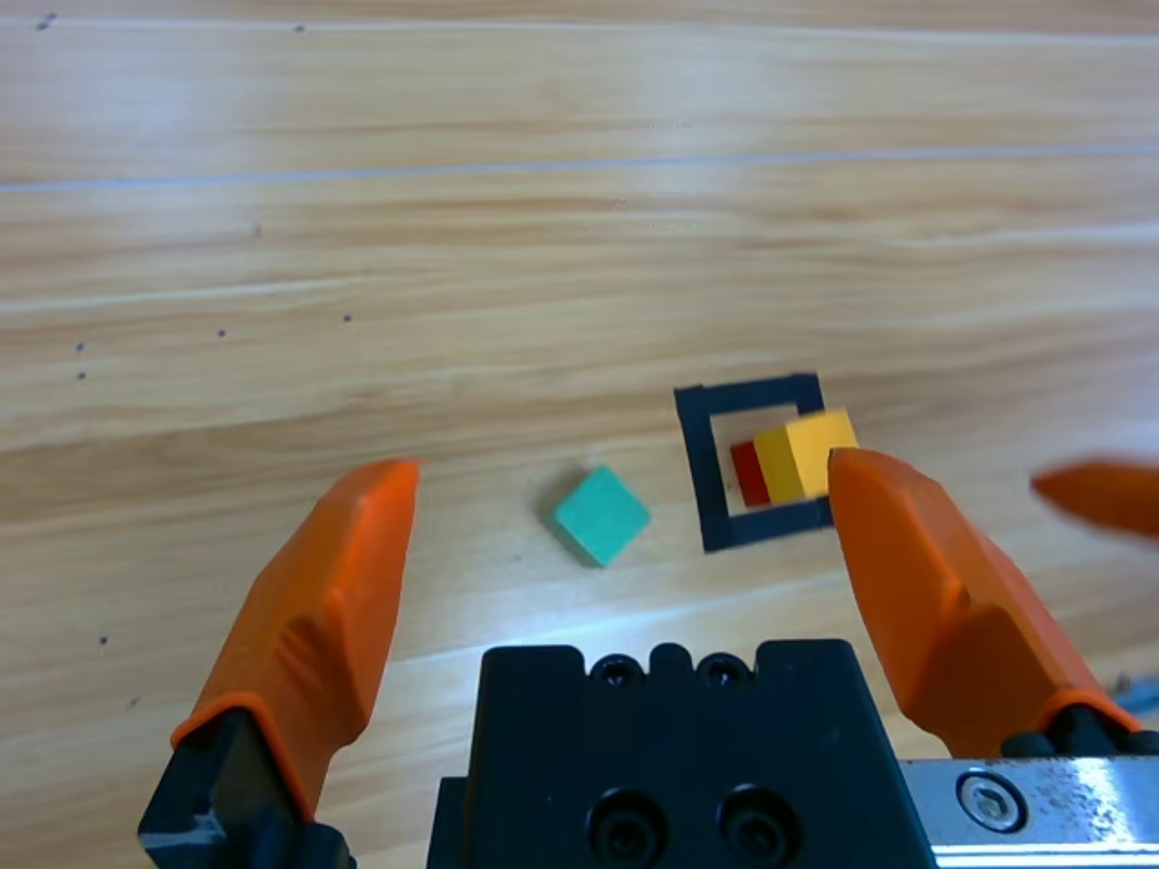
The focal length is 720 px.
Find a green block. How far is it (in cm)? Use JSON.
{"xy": [602, 515], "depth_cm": 37.9}
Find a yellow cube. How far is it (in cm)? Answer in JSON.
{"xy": [790, 451], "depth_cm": 37.1}
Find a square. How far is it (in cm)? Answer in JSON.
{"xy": [698, 402], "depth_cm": 44.8}
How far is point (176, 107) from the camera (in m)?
0.405
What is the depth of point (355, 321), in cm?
40.8
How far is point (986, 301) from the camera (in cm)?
51.3
